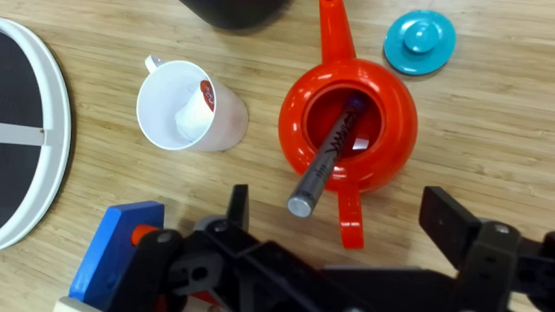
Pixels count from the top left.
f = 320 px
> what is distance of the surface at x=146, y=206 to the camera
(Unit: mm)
292
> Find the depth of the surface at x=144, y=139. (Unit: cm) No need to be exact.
36
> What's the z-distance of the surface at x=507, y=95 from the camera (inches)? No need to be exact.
10
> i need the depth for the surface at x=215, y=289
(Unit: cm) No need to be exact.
11
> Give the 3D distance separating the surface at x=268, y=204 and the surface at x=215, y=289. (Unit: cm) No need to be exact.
20
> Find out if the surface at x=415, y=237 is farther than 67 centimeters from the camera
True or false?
false
